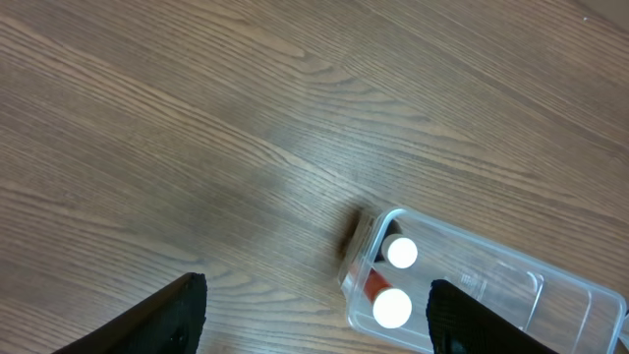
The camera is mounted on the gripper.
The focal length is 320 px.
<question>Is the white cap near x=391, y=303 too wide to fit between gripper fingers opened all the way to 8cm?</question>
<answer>no</answer>
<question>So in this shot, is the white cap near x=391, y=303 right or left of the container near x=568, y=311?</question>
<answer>left</answer>
